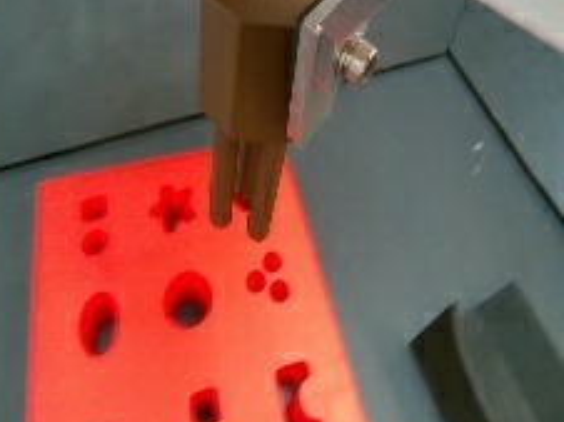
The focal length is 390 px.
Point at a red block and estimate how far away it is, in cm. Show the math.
Position in the image: (175, 333)
Edges: (31, 310), (333, 310)
Size in the image = 333 - 31 = 302 px
Physical size: about 23.5 cm
Distance from the camera = focal length * physical size / size in the image = 390 * 23.5 / 302 = 30.3 cm
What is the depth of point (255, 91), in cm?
13.4
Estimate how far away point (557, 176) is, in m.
0.438
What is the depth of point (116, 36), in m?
0.415
